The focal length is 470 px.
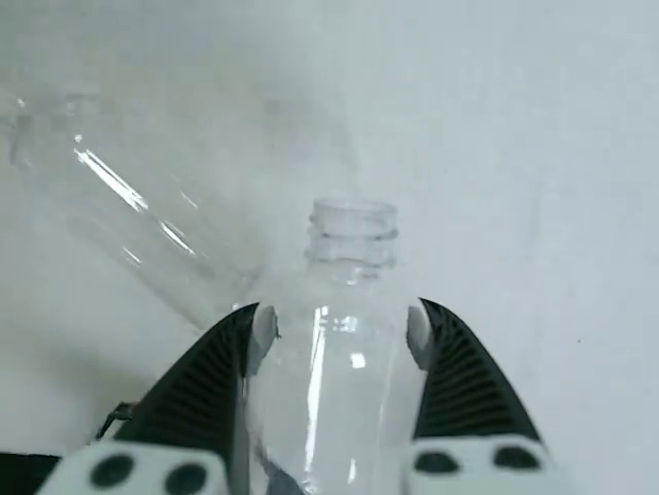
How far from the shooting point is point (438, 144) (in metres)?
0.173

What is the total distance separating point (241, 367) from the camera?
4.10 inches

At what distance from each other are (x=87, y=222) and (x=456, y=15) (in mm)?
167

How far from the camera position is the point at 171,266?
211mm

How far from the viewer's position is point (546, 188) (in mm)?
178

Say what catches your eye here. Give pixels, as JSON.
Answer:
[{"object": "clear bottle", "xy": [348, 340]}]

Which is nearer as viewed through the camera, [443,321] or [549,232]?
[443,321]

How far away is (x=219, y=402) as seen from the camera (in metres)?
0.093

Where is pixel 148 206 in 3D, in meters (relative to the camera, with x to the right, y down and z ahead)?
(-0.073, -0.015, 0.196)

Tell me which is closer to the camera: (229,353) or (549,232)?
(229,353)

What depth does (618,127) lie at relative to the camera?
0.166m

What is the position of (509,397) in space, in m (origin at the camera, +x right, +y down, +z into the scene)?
(0.037, 0.031, 0.093)

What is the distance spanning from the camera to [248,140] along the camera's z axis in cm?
17.6

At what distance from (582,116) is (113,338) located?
0.754 ft

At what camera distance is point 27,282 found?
0.224 m

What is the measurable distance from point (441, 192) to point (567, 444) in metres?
0.160

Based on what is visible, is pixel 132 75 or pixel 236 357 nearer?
pixel 236 357

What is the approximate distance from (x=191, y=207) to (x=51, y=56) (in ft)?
0.237
